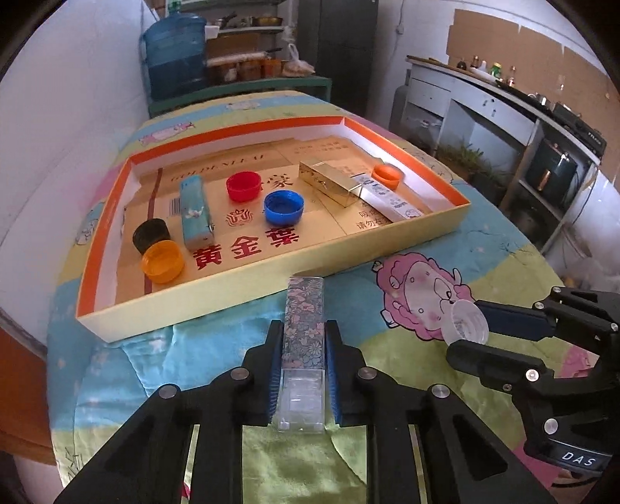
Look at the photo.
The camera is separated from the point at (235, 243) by 0.17 meters.
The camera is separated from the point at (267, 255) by 0.16 meters.
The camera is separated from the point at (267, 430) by 0.09 meters.
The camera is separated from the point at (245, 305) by 0.13 meters.
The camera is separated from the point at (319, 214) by 0.19 meters.
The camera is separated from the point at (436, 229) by 0.17 meters.
